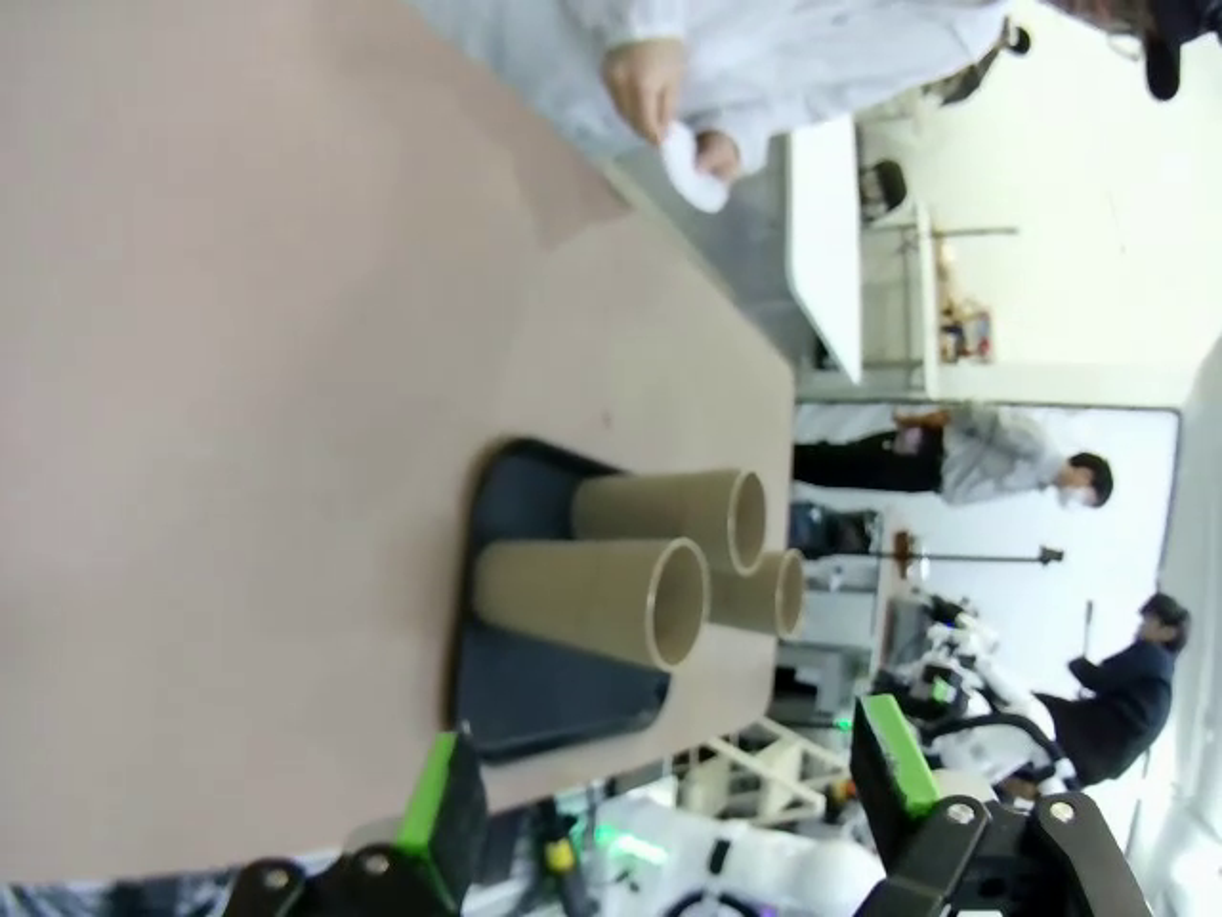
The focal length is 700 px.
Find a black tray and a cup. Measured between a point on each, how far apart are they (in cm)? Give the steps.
Black tray: at (527, 696), depth ~ 56.9 cm
Cup: at (621, 600), depth ~ 43.6 cm
Offset across the image ~ 13.4 cm
Depth offset = 56.9 - 43.6 = 13.3 cm
Straight-line distance = sqrt(offset across the image**2 + depth offset**2) = sqrt(13.4**2 + 13.3**2) = 18.9 cm
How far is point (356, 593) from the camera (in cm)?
42.3
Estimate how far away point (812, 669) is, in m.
2.42
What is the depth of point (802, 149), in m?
1.33
